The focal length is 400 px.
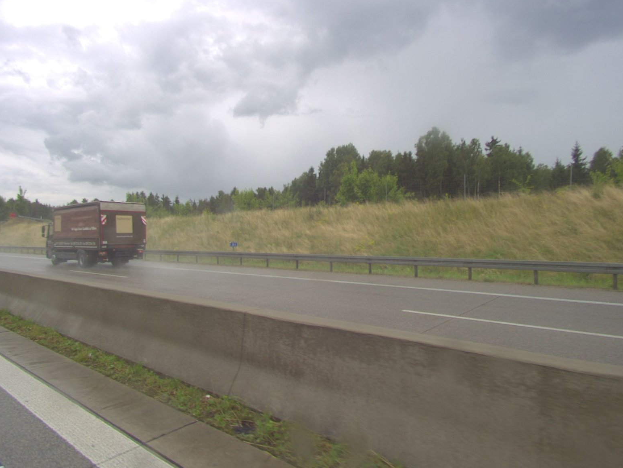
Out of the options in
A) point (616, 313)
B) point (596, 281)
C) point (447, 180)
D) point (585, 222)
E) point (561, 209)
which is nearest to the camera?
point (616, 313)

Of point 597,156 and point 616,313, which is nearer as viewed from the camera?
point 616,313

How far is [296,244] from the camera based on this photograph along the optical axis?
2544 cm

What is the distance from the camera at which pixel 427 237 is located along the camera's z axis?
2118 cm

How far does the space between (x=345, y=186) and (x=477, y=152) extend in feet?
161

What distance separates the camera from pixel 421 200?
2464 centimetres

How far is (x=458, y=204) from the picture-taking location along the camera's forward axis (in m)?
22.9

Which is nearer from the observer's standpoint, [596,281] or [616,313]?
[616,313]

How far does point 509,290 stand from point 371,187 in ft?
60.2

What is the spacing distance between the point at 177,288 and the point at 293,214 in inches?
715

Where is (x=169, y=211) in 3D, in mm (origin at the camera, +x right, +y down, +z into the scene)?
(-8174, -1232, 22639)

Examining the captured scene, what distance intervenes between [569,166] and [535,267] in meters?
74.6

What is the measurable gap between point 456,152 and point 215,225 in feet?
191

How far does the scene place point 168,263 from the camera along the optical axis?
65.6 ft

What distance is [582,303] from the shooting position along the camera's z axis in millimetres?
9111

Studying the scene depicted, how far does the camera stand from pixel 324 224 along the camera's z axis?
2646cm

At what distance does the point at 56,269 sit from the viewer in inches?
775

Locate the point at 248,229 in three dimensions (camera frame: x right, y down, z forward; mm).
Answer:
(-4802, -300, 30150)

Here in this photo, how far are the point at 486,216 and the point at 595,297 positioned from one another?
442 inches

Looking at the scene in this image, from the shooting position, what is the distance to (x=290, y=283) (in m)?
13.2

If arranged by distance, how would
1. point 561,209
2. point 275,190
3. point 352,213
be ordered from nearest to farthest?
point 561,209
point 352,213
point 275,190

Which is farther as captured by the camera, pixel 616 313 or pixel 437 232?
pixel 437 232

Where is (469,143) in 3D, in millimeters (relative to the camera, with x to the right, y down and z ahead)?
(27036, -15199, 71452)
